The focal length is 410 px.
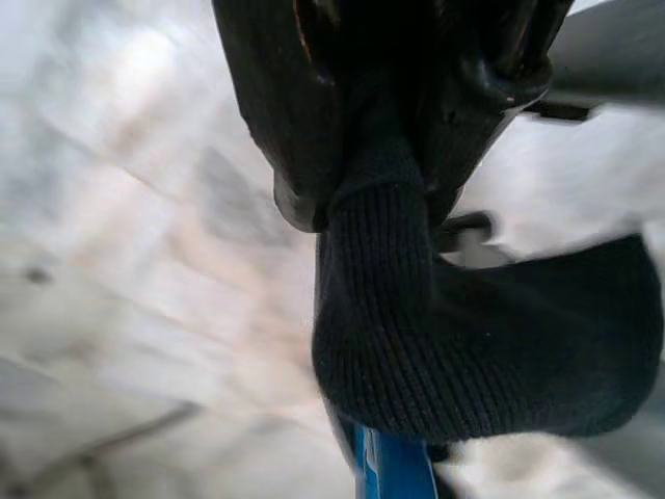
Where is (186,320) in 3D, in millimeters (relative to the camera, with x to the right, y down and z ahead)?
(-325, 141, 915)

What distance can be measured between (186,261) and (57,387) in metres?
0.48

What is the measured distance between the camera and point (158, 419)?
3.252 ft

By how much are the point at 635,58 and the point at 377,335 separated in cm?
28.3

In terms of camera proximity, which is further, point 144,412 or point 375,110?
point 144,412

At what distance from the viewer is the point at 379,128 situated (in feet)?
0.21

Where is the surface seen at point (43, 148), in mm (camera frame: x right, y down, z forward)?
(-604, -227, 853)

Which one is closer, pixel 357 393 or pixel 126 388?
pixel 357 393

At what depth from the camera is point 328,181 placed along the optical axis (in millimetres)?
69

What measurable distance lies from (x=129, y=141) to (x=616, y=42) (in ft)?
2.68

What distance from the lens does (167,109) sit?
2.561 feet

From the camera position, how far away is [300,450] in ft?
3.24

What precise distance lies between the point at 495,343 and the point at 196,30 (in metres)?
0.83

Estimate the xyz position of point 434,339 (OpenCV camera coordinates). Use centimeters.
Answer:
(1.4, 1.2, 5.9)

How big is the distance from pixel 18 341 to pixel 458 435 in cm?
118.6

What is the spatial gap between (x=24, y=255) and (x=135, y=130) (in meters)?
0.40

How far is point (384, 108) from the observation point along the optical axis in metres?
0.07

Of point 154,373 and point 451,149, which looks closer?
point 451,149

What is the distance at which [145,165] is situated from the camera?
0.83 meters

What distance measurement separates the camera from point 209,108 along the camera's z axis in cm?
76.9

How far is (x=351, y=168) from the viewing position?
64 mm
